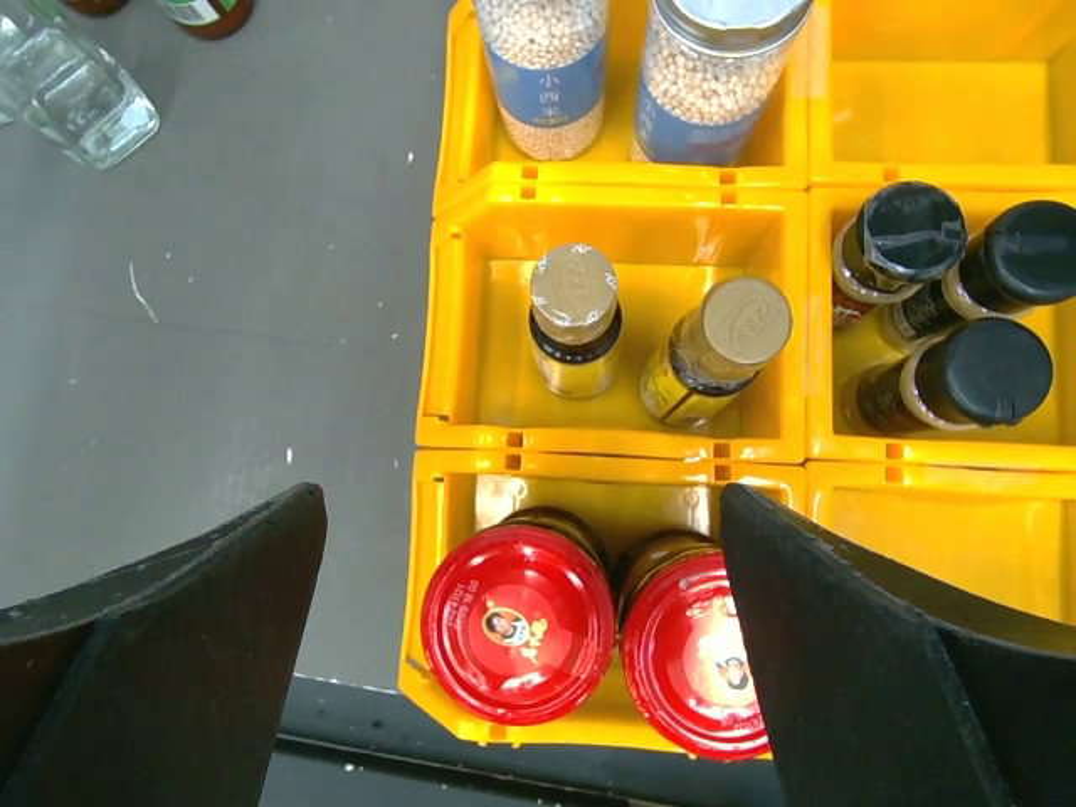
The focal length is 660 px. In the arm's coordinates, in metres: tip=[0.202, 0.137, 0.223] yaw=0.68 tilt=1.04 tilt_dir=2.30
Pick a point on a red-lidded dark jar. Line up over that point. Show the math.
Red-lidded dark jar: pixel (516, 604)
Where the gripper would land: (560, 509)
Error right in the image ≈ -0.009 m
Error up in the image ≈ -0.033 m
Image right, in the arm's axes = (cos(yaw), sin(yaw)) = (cos(0.68), sin(0.68)) = (0.778, 0.629)
Image up, in the arm's axes = (-sin(yaw), cos(yaw)) = (-0.629, 0.778)
Move = error right × image right + error up × image up = -0.009 × (0.778, 0.629) + (-0.033) × (-0.629, 0.778) = (0.014, -0.031) m
Goal = tip + move = (0.202, 0.137) + (0.014, -0.031) = (0.216, 0.106) m
Distance to move = √(0.014² + (-0.031)²) = 0.034 m
Lined up before moving (within 0.02 m)? 0.034 ≥ 0.02, so no
